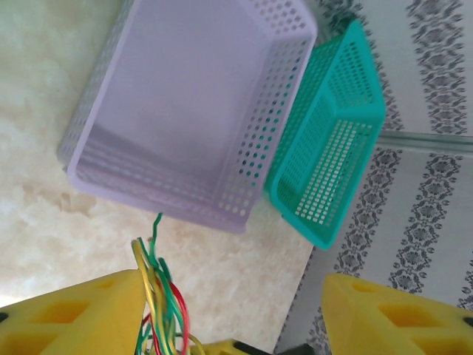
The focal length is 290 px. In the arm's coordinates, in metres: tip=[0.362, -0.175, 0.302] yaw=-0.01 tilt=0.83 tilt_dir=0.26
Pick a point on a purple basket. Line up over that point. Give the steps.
Purple basket: at (185, 111)
Going straight down, the gripper lands at: (24, 164)
Error right in the picture: about 0.195 m
Error up in the picture: about 0.048 m
Picture right, in the arm's axes = (cos(yaw), sin(yaw)) = (cos(-0.01), sin(-0.01)) = (1.000, -0.010)
Picture up, in the arm's axes = (-sin(yaw), cos(yaw)) = (0.010, 1.000)
Move = error right * picture right + error up * picture up = 0.195 * (1.000, -0.010) + 0.048 * (0.010, 1.000) = (0.195, 0.046) m
New position = tip + move = (0.362, -0.175) + (0.195, 0.046) = (0.557, -0.129) m
Length of the move = sqrt(0.195^2 + 0.046^2) = 0.200 m
Lined up to begin with (within 0.02 m)? 0.200 >= 0.02, so no
